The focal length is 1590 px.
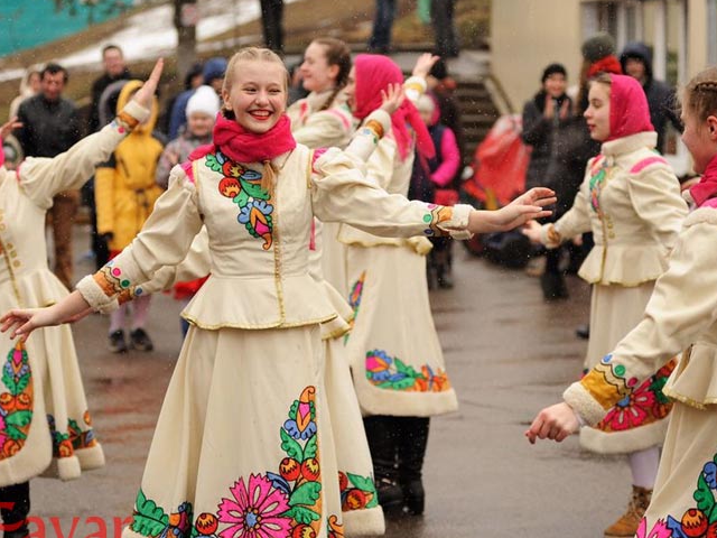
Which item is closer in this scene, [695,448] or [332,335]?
[695,448]

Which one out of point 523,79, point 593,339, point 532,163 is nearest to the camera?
point 593,339

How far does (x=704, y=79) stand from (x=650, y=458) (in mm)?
2710

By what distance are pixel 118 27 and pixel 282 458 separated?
28.0 m

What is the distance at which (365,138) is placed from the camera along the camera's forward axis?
5951mm

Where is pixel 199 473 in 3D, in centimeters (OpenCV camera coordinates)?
(-51, 66, 511)

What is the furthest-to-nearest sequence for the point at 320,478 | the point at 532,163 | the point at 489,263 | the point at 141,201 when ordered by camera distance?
the point at 489,263 → the point at 532,163 → the point at 141,201 → the point at 320,478

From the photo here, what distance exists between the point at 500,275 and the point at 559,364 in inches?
203

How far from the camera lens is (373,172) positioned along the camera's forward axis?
7029mm

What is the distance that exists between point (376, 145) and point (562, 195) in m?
6.55

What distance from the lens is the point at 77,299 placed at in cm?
509

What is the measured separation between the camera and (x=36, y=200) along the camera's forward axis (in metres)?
6.81

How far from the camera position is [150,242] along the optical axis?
5164mm

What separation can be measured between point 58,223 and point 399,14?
819 inches

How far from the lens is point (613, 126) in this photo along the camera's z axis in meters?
6.93

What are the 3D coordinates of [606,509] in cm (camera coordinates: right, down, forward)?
(115, 111, 735)

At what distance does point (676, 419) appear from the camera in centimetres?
466

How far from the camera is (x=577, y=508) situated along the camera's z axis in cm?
738

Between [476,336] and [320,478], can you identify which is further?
[476,336]

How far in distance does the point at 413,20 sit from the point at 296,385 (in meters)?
28.1

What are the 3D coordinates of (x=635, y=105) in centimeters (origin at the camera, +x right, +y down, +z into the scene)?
(120, -71, 691)

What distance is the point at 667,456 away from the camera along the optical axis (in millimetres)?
4659

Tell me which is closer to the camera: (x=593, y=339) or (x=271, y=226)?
(x=271, y=226)
